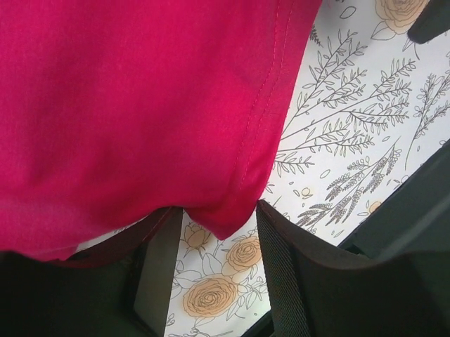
Distance from the claw tips to the pink cloth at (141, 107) is estimated at 6.5 cm.
